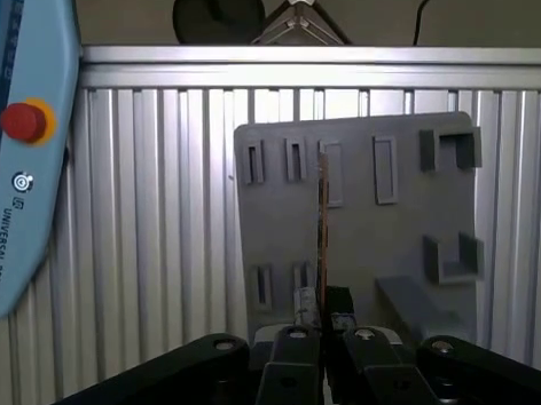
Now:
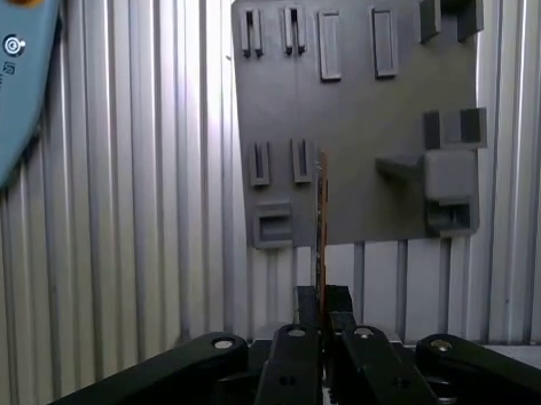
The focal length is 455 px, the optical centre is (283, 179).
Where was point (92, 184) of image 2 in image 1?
[98, 301]
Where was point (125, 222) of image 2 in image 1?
[131, 337]
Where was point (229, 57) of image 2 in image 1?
[232, 178]
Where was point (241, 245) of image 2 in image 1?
hidden
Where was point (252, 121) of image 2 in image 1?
[255, 244]
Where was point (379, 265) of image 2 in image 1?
hidden
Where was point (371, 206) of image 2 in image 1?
[371, 324]
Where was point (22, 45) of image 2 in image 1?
[30, 180]
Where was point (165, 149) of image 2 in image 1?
[170, 268]
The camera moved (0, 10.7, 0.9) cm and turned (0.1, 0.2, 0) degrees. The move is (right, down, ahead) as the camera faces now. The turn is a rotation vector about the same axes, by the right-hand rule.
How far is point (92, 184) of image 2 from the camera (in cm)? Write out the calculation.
Same point in image 1: (98, 301)
Lens distortion: small
With the camera's turn undone = (98, 301) rotated by (-0.1, -0.2, 0) degrees = (96, 302)
Parallax in y = 302 − 184 = 118 px
Pixels from centre = 302 − 179 = 123 px
Depth = (focal length × move down − pixels from centre × move ahead) ÷ parallax = (455 × 10.7 − 123 × 0.9) ÷ 118 = (4868.5 − 110.7) ÷ 118 = 4757.8 ÷ 118 = 40.3 cm
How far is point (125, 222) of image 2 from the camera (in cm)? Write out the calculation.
Same point in image 1: (131, 337)
Lens distortion: small
With the camera's turn undone = (131, 337) rotated by (-0.1, -0.2, 0) degrees = (129, 338)
Parallax in y = 338 − 222 = 116 px
Pixels from centre = 338 − 179 = 159 px
Depth = (focal length × move down − pixels from centre × move ahead) ÷ parallax = (455 × 10.7 − 159 × 0.9) ÷ 116 = (4868.5 − 143.1) ÷ 116 = 4725.4 ÷ 116 = 40.7 cm
